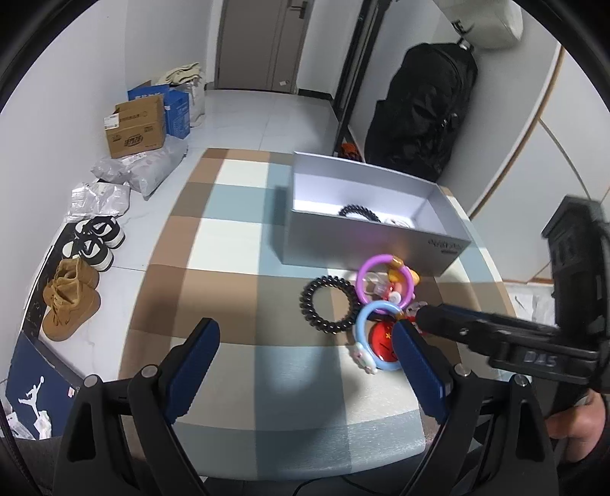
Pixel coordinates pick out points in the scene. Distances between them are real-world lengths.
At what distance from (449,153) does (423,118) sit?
4.93 inches

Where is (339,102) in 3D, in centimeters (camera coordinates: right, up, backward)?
(32.5, 145.1, -178.7)

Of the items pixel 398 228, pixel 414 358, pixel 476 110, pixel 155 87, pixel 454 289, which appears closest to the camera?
pixel 414 358

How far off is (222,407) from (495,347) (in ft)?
0.553

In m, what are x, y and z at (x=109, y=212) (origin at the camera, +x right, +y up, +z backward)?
(-0.757, 0.184, -0.663)

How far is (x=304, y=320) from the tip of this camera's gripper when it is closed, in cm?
5.4

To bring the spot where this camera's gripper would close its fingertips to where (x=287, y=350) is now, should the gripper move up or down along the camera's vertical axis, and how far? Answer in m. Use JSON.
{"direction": "down", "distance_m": 0.032}

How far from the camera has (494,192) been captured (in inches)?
15.39

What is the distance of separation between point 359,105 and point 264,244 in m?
1.375

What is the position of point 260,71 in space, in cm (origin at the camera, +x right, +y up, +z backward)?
(-44.3, 190.7, -177.4)

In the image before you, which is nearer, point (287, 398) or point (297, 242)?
point (287, 398)

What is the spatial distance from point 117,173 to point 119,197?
0.122m

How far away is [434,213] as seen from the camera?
254 mm

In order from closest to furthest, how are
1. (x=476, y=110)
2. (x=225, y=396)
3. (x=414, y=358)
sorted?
(x=414, y=358) → (x=225, y=396) → (x=476, y=110)

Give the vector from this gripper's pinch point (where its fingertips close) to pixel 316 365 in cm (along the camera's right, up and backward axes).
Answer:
(0.9, -4.3, -3.1)

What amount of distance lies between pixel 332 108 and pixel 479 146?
1916mm

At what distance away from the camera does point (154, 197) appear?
80.7 centimetres

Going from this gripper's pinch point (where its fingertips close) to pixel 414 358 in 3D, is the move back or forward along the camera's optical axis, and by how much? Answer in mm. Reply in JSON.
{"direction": "back", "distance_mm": 50}

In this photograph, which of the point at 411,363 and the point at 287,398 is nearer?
the point at 411,363

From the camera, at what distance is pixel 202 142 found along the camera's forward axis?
112.3 centimetres

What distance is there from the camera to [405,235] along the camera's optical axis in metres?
0.186

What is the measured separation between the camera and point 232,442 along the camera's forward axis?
0.115 m

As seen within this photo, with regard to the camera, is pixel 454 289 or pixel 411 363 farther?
pixel 454 289

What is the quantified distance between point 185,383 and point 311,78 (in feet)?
8.609

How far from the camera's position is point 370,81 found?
0.989 meters

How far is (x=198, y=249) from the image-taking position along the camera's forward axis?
0.664ft

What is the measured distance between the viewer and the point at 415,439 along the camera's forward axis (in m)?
0.130
